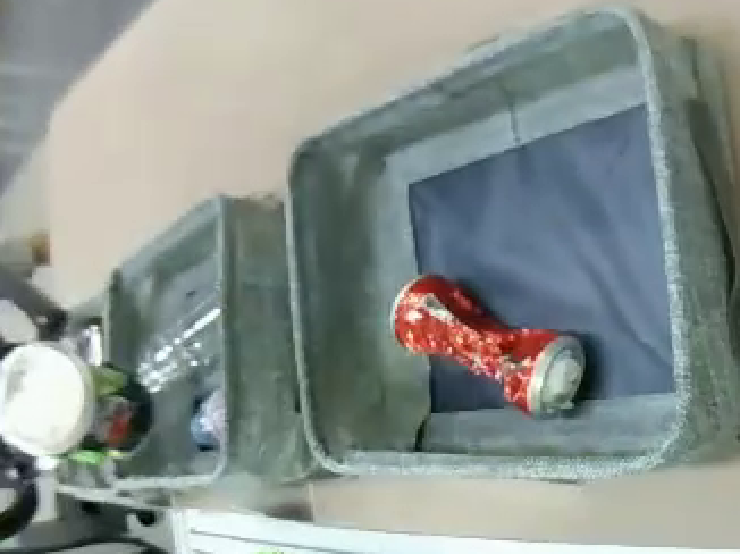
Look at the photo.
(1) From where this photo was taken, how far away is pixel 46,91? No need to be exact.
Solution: 169 in
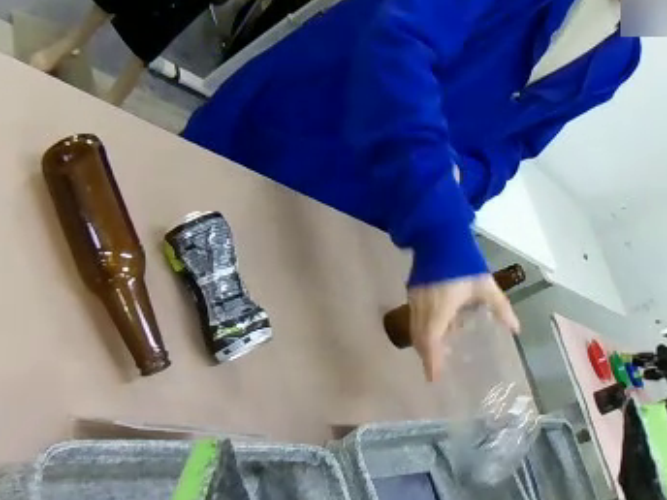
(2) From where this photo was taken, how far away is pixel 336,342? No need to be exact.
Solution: 32 in
